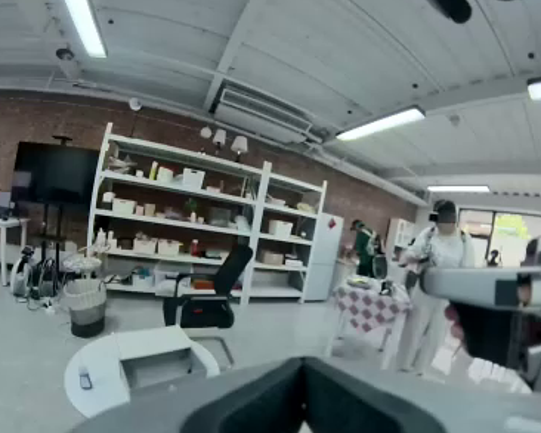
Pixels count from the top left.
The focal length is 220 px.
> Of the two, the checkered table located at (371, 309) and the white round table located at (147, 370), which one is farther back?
The checkered table, I'd say.
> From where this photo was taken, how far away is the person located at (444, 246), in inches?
About 52.6 in.
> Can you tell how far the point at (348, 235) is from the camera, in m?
I'd say 4.537 m.
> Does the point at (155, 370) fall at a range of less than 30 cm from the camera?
No.
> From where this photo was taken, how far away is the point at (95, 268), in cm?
Close to 208.8 cm.
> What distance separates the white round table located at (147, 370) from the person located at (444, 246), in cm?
Just about 186.9 cm.
